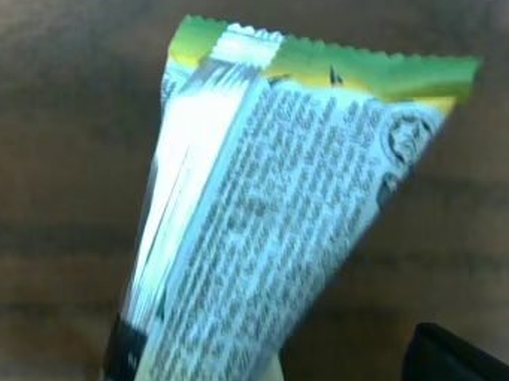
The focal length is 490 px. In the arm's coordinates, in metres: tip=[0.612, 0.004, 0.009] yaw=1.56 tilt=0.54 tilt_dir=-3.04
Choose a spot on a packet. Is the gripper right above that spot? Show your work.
Packet: at (303, 120)
Where the gripper would land: (181, 347)
Offset right in the picture ≈ 0.021 m
Offset up in the picture ≈ 0.041 m
Picture right, in the arm's axes = (cos(yaw), sin(yaw)) = (cos(1.56), sin(1.56)) = (0.011, 1.000)
Picture up, in the arm's axes = (-sin(yaw), cos(yaw)) = (-1.000, 0.011)
Move = offset right * picture right + offset up * picture up = 0.021 * (0.011, 1.000) + 0.041 * (-1.000, 0.011) = (-0.041, 0.021) m
New position = tip + move = (0.612, 0.004) + (-0.041, 0.021) = (0.571, 0.025) m
Length of the move = sqrt((-0.041)^2 + 0.021^2) = 0.046 m
Lined up (within 0.02 m)? 0.046 >= 0.02, so no
